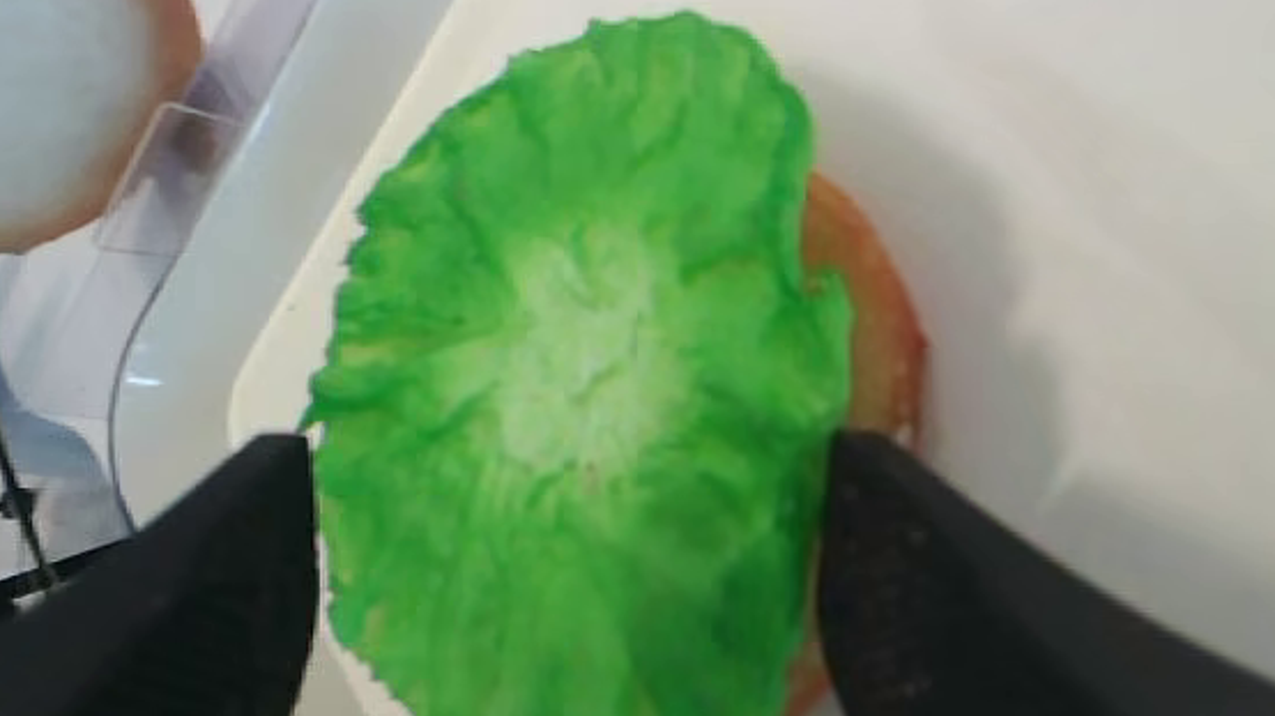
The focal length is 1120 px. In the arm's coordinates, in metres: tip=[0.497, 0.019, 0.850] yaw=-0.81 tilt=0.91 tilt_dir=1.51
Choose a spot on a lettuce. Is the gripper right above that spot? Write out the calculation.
Lettuce: at (684, 358)
Where the gripper would land: (659, 583)
Offset right in the image: about 0.004 m
Offset up in the image: about 0.026 m
Image right, in the arm's axes = (cos(yaw), sin(yaw)) = (cos(-0.81), sin(-0.81)) = (0.689, -0.724)
Image up, in the arm's axes = (-sin(yaw), cos(yaw)) = (0.724, 0.689)
Move = offset right * image right + offset up * image up = 0.004 * (0.689, -0.724) + 0.026 * (0.724, 0.689) = (0.022, 0.015) m
Target = tip + move = (0.497, 0.019) + (0.022, 0.015) = (0.519, 0.034) m
Distance to move = sqrt(0.022^2 + 0.015^2) = 0.027 m
Lined up (within 0.02 m)? 0.027 >= 0.02, so no
